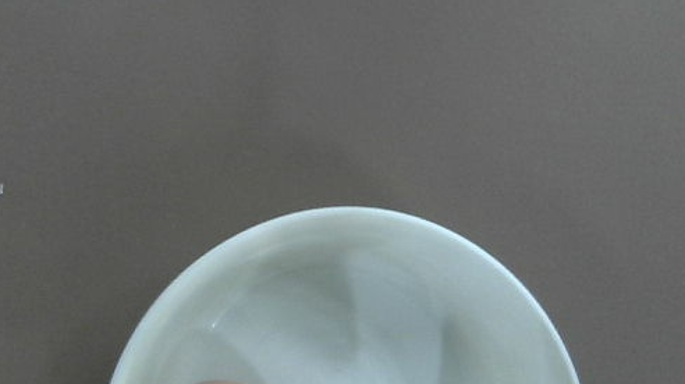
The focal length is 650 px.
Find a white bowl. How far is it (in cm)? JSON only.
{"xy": [415, 342], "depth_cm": 20.1}
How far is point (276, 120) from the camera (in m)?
0.211
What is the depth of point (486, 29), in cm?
22.2
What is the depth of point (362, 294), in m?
0.201
